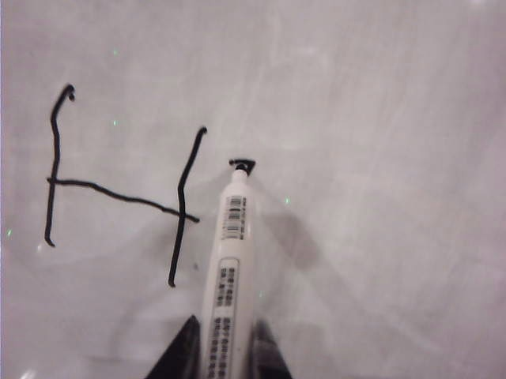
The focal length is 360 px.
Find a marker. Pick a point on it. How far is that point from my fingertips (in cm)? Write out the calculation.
Where the fingertips would meet: at (223, 328), depth ~ 9.6 cm
Marker: at (229, 294), depth ~ 9.9 cm
Forward = object depth - fingertip depth = 9.9 - 9.6 = 0.3 cm
Right of the fingertips ~ 0.1 cm
Down from the fingertips ~ -0.8 cm
Distance = sqrt(forward**2 + right**2 + down**2) = sqrt(0.3**2 + 0.1**2 + (-0.8)**2) = 0.9 cm
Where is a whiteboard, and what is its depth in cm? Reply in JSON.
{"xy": [364, 106], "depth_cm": 15.3}
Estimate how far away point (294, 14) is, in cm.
14.5
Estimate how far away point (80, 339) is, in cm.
20.9
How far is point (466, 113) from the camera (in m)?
0.150
